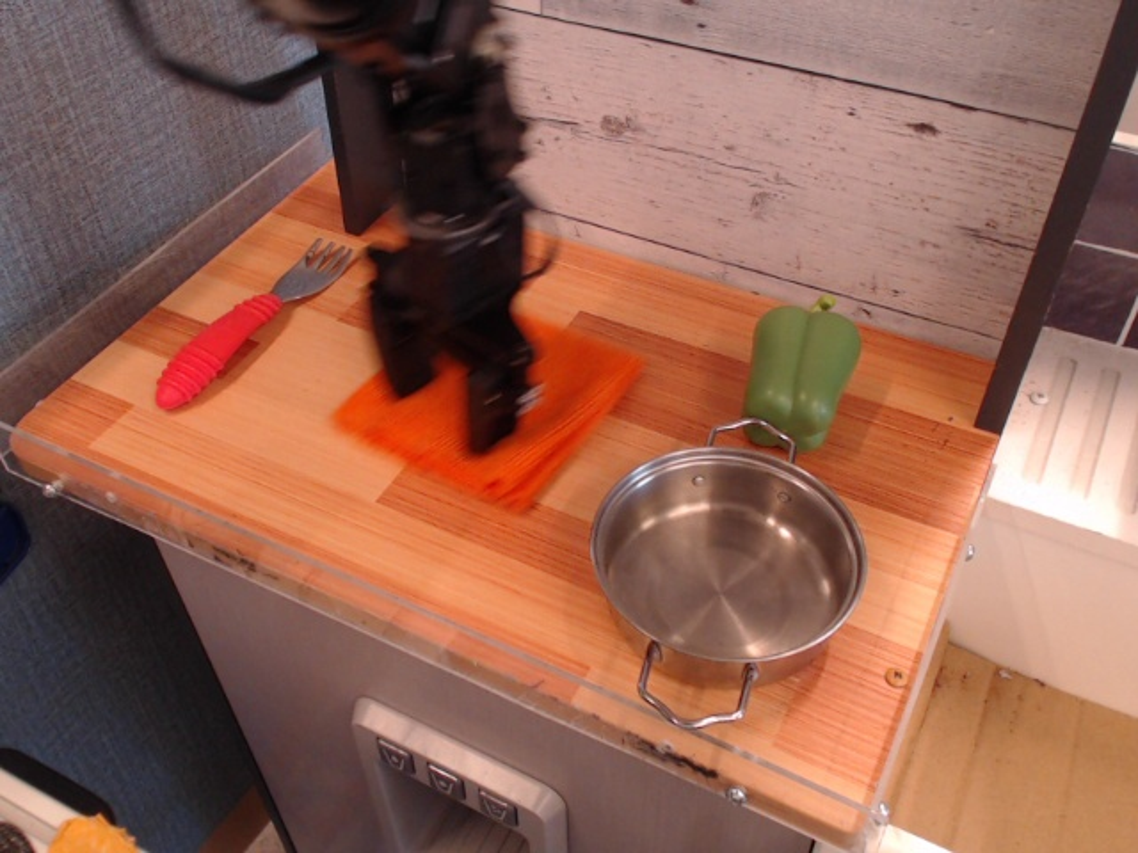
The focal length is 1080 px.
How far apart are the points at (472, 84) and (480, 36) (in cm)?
1.6
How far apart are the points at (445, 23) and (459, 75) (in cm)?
1.9
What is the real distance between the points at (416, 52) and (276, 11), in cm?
4.3
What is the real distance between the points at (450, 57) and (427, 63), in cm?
1.2
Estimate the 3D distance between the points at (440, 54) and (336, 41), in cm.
4.7
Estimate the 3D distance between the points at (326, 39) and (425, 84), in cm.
6.1
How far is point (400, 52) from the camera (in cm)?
32.8
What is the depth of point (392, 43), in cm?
32.1
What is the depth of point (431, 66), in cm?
33.8
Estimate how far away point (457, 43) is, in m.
0.348
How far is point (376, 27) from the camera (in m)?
0.300
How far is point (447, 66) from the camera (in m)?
0.346
